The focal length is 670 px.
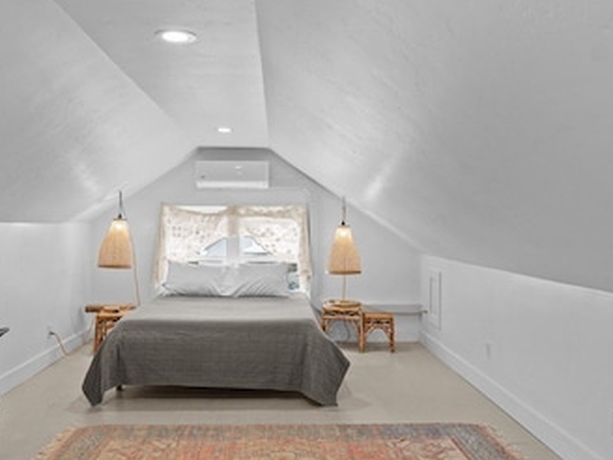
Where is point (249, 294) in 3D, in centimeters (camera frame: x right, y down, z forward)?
(-51, 57, 595)

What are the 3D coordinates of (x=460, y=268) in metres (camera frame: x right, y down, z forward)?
(1.26, 0.31, 5.52)

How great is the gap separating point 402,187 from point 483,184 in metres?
1.22

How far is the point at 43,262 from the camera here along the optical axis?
549cm

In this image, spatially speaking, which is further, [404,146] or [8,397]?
[8,397]

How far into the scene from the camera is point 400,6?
1569 mm

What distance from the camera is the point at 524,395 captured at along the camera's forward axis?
4.03 meters

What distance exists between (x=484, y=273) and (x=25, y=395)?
333 centimetres

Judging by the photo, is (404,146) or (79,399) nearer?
(404,146)

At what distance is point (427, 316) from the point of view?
6611 mm

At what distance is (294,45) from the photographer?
2436mm

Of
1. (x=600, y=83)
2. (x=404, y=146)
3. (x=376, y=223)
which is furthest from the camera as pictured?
(x=376, y=223)

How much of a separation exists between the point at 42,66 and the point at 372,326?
4264 millimetres

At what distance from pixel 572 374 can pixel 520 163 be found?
5.90 feet

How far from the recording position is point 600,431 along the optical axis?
305 cm

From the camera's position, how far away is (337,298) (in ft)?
22.9

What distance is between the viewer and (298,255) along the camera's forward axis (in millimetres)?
7044

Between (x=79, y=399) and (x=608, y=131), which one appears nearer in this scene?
(x=608, y=131)

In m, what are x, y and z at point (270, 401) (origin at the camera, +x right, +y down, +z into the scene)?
(-0.25, 1.17, 4.57)

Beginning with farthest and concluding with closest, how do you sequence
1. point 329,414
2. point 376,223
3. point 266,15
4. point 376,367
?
1. point 376,223
2. point 376,367
3. point 329,414
4. point 266,15

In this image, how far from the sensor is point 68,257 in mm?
6150

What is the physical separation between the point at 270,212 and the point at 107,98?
3.52 meters

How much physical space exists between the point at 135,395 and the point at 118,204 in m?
2.78
